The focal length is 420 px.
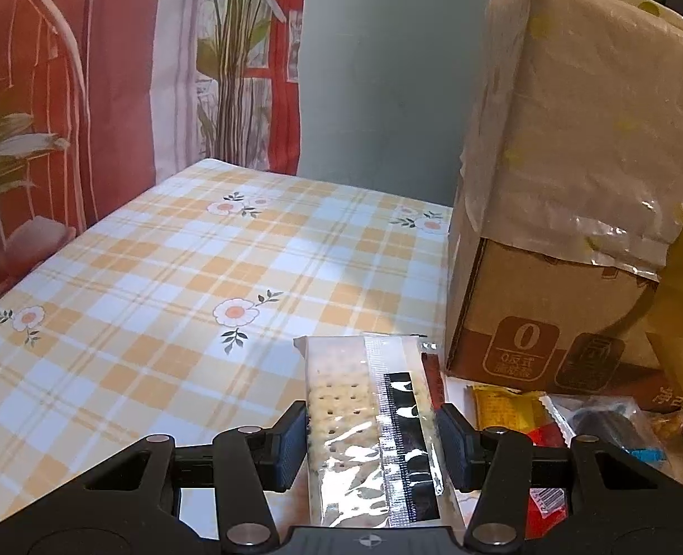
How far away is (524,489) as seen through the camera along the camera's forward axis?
2.60 inches

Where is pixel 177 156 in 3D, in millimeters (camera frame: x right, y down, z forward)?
(-231, -173, 538)

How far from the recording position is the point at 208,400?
0.21m

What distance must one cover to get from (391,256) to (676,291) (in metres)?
0.23

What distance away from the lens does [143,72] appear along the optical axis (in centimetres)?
42.0

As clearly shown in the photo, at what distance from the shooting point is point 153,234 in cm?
35.8

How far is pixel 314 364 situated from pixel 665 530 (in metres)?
0.13

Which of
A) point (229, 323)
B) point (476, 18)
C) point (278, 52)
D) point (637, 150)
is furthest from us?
point (476, 18)

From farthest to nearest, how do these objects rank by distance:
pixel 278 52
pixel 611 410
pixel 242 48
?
pixel 278 52
pixel 242 48
pixel 611 410

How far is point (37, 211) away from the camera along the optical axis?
336mm

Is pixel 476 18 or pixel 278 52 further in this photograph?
pixel 476 18

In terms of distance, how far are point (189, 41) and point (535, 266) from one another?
1.702 ft

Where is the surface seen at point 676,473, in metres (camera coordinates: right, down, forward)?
(0.199, 0.113, 0.168)

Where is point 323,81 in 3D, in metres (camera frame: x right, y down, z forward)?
(-0.057, -0.541, 1.060)

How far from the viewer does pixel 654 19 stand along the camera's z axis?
0.11 m

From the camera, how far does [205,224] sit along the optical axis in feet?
1.24

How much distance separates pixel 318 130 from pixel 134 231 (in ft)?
2.85

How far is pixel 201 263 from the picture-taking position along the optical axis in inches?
12.63

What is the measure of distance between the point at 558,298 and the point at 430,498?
130 mm

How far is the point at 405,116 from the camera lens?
49.72 inches

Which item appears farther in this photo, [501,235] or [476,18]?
[476,18]

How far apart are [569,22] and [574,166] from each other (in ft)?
0.21

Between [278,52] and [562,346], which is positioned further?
[278,52]
